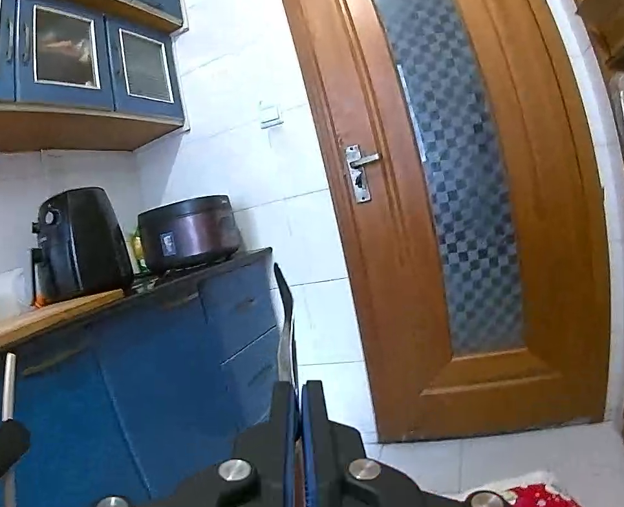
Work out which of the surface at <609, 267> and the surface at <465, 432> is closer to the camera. the surface at <609, 267>
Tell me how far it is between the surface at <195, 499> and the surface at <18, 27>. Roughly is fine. 120 cm
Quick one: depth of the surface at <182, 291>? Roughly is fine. 95 cm
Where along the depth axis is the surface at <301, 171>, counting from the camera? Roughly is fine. 131 cm
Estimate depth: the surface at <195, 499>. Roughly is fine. 6 cm
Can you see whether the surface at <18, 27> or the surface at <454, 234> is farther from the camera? the surface at <454, 234>
